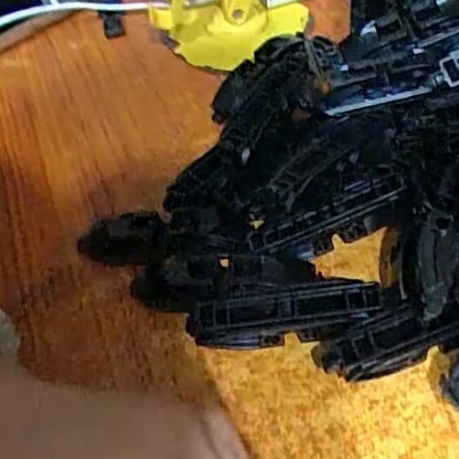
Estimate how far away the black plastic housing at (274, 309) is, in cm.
26.0
